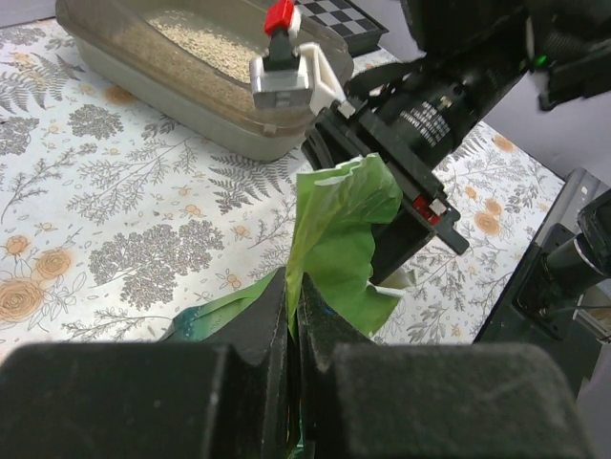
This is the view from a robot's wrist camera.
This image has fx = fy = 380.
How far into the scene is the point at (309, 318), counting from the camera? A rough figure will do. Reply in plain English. That's 9 cm.
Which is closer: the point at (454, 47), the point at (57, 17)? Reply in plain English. That's the point at (454, 47).
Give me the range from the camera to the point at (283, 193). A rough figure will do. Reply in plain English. The camera is 46 cm from the point at (283, 193).
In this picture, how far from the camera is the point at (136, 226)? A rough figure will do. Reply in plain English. Close to 39 cm.
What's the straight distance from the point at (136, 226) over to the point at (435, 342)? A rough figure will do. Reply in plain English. Roughly 34 cm.
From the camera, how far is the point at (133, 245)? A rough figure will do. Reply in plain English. Looks like 38 cm.
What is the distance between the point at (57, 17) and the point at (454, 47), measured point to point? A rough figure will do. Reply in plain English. The distance is about 46 cm.
